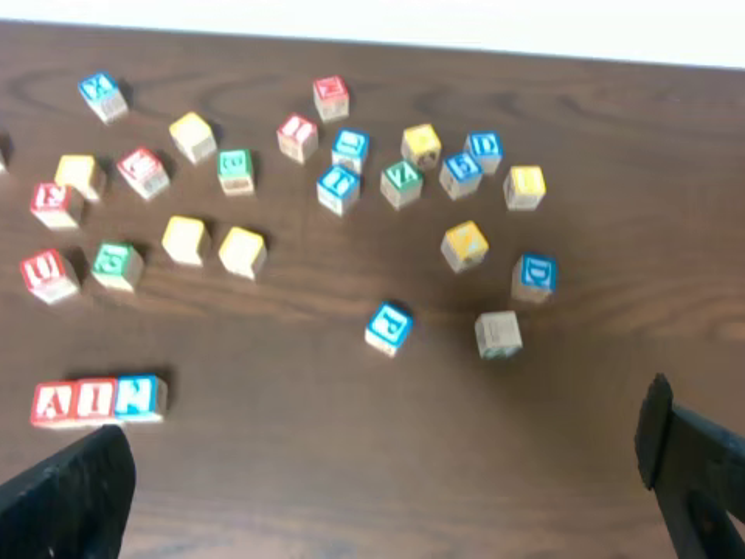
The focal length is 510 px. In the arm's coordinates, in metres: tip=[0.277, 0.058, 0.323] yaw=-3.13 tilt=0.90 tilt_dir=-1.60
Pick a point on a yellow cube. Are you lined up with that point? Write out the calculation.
Yellow cube: pixel (242, 249)
Where the gripper would land if lowered straight down: (355, 514)
Error right in the picture: about -0.105 m
Error up in the picture: about 0.209 m
Picture right, in the arm's axes = (cos(yaw), sin(yaw)) = (cos(-3.13), sin(-3.13)) = (-1.000, -0.012)
Picture up, in the arm's axes = (-sin(yaw), cos(yaw)) = (0.012, -1.000)
Move = error right * picture right + error up * picture up = -0.105 * (-1.000, -0.012) + 0.209 * (0.012, -1.000) = (0.108, -0.208) m
Goal = tip + move = (0.277, 0.058) + (0.108, -0.208) = (0.385, -0.150) m
Length of the move = sqrt(0.108^2 + (-0.208)^2) = 0.234 m
Lined up (within 0.02 m)? 0.234 >= 0.02, so no
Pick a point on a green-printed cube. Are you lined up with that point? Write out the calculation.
Green-printed cube: pixel (235, 170)
Where the gripper would land if lowered straight down: (355, 514)
Error right in the picture: about -0.122 m
Error up in the picture: about 0.293 m
Picture right, in the arm's axes = (cos(yaw), sin(yaw)) = (cos(-3.13), sin(-3.13)) = (-1.000, -0.012)
Picture up, in the arm's axes = (-sin(yaw), cos(yaw)) = (0.012, -1.000)
Move = error right * picture right + error up * picture up = -0.122 * (-1.000, -0.012) + 0.293 * (0.012, -1.000) = (0.126, -0.292) m
Goal = tip + move = (0.277, 0.058) + (0.126, -0.292) = (0.403, -0.234) m
Length of the move = sqrt(0.126^2 + (-0.292)^2) = 0.318 m
Lined up (within 0.02 m)? 0.318 >= 0.02, so no
